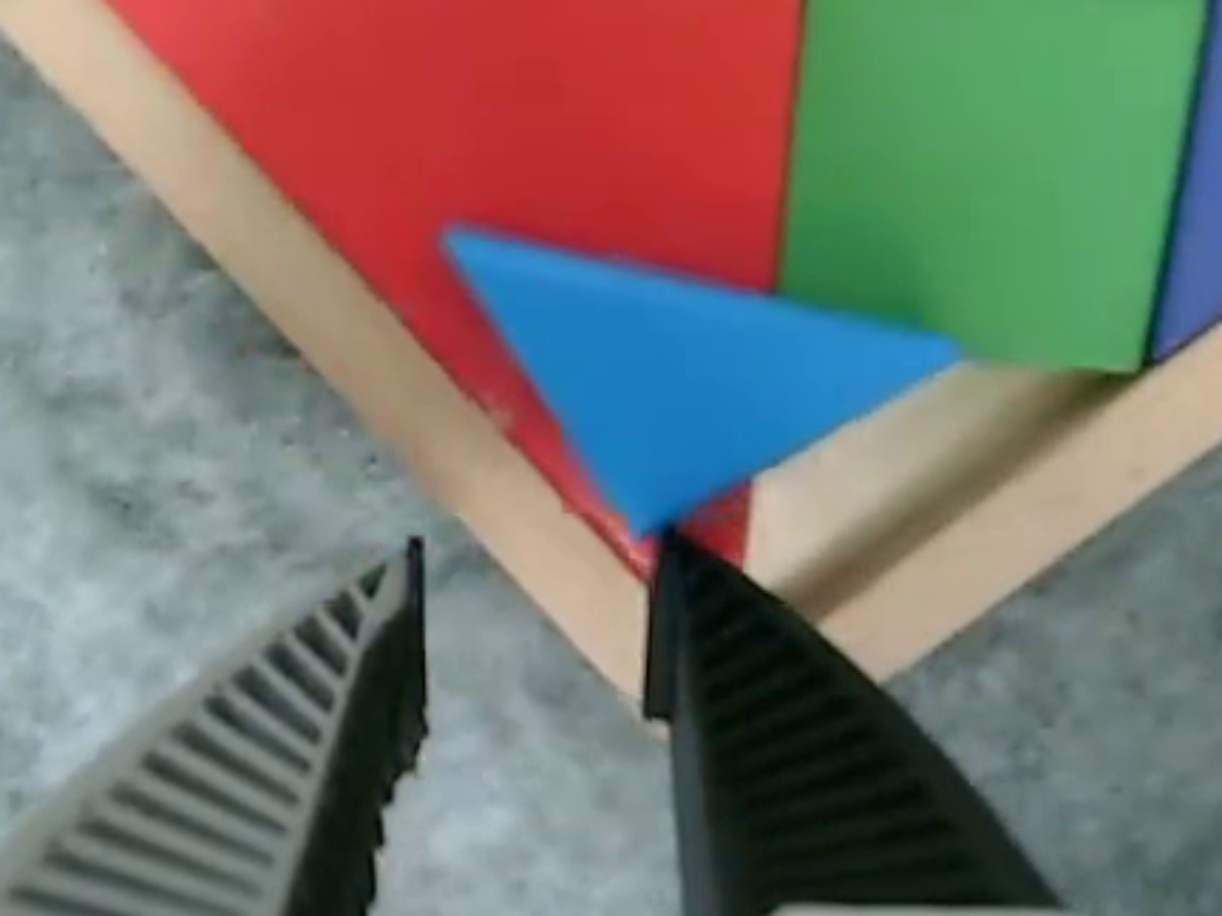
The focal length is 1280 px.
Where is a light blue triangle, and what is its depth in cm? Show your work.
Location: (679, 381)
Opposite edges: (652, 532), (707, 285)
Size in pixels = √((707 - 652)² + (532 - 285)²) = 253 px
Real size ≈ 2.5 cm
Distance = focal length × real size / size in pixels = 1280 × 2.5 / 253 = 12.6 cm
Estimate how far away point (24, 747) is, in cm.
14.4
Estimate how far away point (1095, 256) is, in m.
0.116
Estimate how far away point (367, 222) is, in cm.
11.8
